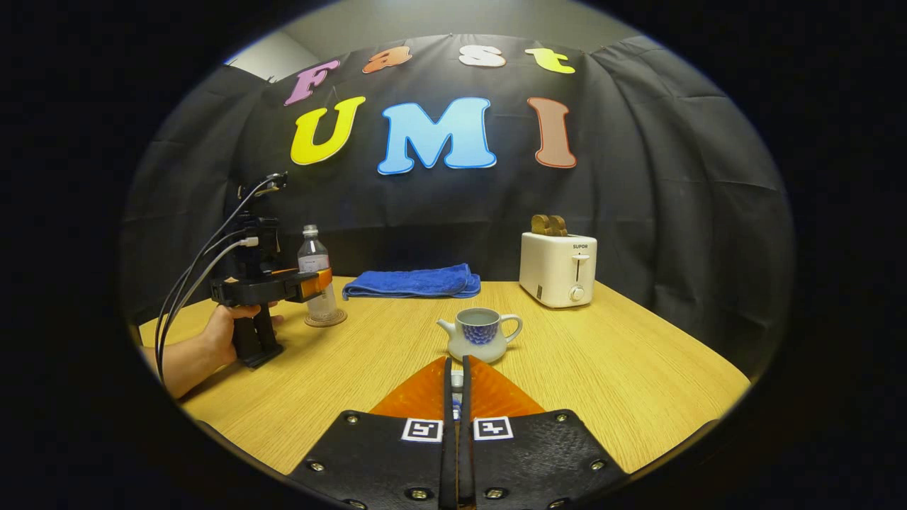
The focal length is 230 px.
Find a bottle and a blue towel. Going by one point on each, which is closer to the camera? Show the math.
Bottle: pixel (313, 252), depth ≈ 36.9 cm
Blue towel: pixel (442, 282), depth ≈ 57.1 cm
Comparison: 36.9 < 57.1
Closer to the camera: bottle
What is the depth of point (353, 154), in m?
0.60
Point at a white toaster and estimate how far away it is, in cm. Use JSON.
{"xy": [555, 257], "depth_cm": 41.9}
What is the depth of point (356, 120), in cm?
57.4
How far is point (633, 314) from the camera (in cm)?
35.9
